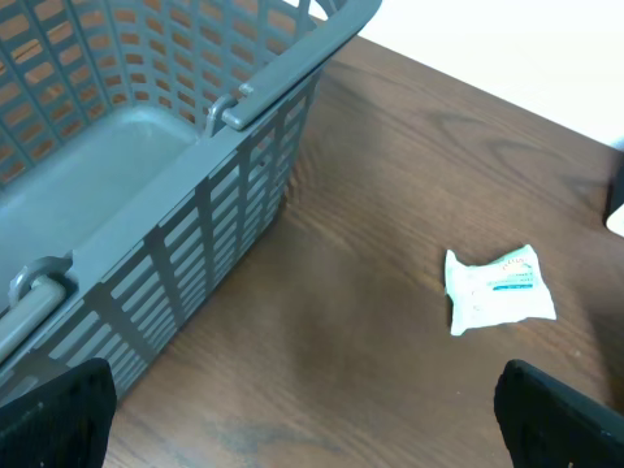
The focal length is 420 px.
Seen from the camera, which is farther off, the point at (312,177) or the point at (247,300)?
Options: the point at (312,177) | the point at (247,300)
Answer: the point at (312,177)
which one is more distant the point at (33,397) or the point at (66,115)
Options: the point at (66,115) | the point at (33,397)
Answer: the point at (66,115)
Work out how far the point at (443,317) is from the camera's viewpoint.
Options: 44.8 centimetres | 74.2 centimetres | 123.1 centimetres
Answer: 44.8 centimetres
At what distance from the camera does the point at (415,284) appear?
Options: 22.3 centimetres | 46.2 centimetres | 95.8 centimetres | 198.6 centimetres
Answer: 46.2 centimetres
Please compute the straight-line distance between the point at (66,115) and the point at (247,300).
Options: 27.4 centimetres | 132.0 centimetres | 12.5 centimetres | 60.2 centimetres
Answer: 27.4 centimetres
